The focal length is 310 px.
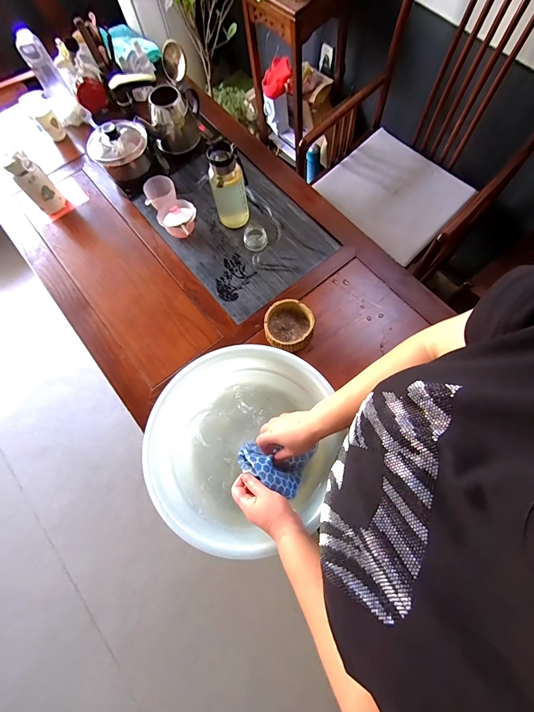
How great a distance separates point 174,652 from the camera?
1.193m

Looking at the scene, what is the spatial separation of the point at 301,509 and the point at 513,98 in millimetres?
1436

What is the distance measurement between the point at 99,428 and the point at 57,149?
3.512 feet

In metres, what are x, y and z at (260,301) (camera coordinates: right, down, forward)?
(-0.014, -0.140, 0.836)

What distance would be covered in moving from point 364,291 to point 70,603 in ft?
6.292

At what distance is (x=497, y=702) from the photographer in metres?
0.146

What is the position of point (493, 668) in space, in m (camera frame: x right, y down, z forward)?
(0.122, 0.168, 0.153)

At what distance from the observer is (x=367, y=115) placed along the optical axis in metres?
1.402

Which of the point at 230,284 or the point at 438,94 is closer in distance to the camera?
the point at 230,284

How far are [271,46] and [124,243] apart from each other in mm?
1180

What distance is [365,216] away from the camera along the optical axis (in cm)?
122.2

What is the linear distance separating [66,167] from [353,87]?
1.229m

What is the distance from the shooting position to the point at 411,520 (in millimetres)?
232

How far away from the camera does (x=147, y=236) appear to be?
3.007 feet

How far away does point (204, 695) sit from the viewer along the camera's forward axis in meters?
1.145

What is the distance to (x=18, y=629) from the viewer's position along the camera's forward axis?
1.418m

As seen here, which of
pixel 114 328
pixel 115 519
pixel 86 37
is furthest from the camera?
pixel 115 519

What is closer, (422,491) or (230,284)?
(422,491)

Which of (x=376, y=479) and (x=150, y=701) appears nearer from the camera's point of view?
(x=376, y=479)

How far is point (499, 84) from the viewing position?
3.383 feet

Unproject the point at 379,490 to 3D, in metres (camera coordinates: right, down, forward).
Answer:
(0.100, 0.119, 0.264)

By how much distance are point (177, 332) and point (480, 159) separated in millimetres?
1316

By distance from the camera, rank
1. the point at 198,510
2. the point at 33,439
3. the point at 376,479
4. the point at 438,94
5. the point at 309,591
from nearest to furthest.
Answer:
the point at 376,479 → the point at 309,591 → the point at 198,510 → the point at 438,94 → the point at 33,439
